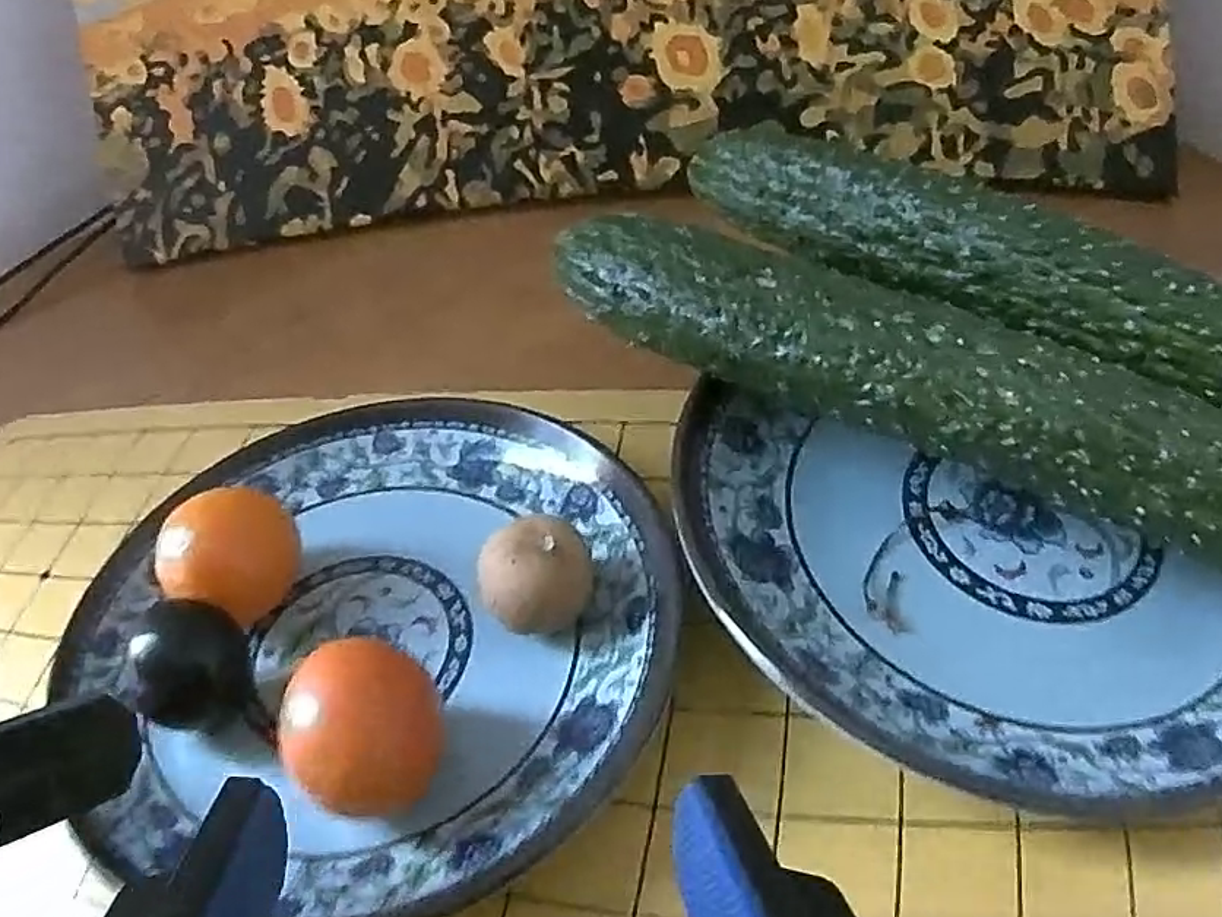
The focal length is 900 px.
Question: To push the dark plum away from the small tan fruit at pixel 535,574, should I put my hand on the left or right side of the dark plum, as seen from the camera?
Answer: right

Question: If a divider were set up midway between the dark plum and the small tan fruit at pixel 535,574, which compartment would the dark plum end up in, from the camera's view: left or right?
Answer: left

